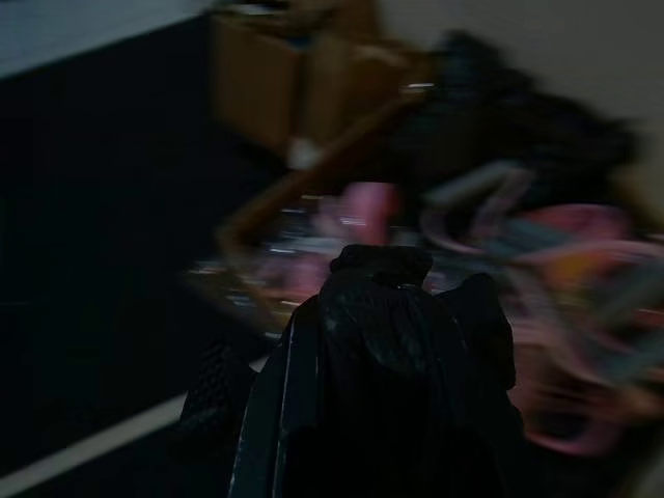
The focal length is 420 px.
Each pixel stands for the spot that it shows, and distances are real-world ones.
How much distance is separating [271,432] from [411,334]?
1.10 inches

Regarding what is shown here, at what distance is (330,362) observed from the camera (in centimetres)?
7.1

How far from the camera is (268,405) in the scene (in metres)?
0.07

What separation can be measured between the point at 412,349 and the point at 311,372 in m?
0.02

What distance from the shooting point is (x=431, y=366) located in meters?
0.07

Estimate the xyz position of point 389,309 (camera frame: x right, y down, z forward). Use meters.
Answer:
(0.011, 0.012, 0.079)

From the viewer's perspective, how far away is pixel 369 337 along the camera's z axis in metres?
0.07

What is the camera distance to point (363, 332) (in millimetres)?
73

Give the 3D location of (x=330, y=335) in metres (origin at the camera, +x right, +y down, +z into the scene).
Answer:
(0.000, 0.015, 0.072)

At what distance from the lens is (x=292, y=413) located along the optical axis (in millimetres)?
62

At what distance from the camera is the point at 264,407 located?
6.6cm

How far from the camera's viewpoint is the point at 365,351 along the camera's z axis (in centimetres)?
7.1

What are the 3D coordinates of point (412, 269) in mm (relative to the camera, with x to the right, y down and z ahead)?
(23, 7, 122)

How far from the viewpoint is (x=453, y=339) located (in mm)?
73
